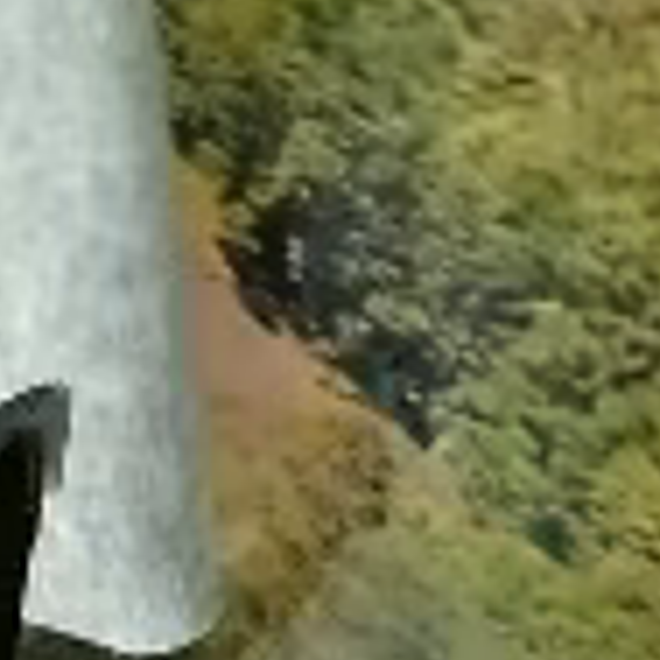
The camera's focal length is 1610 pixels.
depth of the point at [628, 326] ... 8.3 inches
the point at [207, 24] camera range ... 9.3 inches
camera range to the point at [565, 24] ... 7.8 inches
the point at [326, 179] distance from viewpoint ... 9.2 inches
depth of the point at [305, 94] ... 9.1 inches
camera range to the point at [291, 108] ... 9.2 inches
